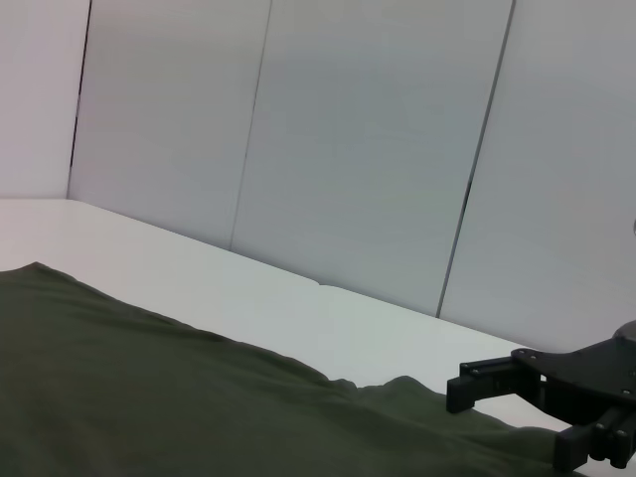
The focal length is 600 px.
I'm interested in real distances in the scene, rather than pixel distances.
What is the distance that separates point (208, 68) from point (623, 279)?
0.73 metres

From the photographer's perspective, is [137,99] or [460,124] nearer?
[460,124]

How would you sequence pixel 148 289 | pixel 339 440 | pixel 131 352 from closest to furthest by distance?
pixel 339 440 < pixel 131 352 < pixel 148 289

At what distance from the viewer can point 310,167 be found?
992mm

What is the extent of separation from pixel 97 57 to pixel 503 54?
73.9 centimetres

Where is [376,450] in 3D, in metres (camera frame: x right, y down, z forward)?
(0.050, 0.159, 0.466)

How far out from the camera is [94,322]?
2.012 feet

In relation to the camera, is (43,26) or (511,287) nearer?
(511,287)

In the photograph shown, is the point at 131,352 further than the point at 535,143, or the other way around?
the point at 535,143

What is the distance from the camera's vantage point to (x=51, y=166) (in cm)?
117.1

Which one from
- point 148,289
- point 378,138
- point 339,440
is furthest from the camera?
point 378,138

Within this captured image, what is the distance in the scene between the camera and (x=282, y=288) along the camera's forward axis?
89.7 cm

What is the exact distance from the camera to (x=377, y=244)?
0.95 meters

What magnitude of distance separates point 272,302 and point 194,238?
34.7cm

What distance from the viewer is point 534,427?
1.757 feet

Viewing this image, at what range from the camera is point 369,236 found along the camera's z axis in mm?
959

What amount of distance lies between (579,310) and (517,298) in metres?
0.08

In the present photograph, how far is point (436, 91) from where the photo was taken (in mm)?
888

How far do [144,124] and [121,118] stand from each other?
2.13 inches

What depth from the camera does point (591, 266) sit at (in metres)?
0.82

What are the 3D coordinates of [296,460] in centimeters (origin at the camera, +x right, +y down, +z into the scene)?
(-1.0, 15.5, 43.1)

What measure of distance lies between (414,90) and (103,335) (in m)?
0.57

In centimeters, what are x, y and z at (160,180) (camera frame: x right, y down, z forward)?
(-28.0, -11.6, 112.8)
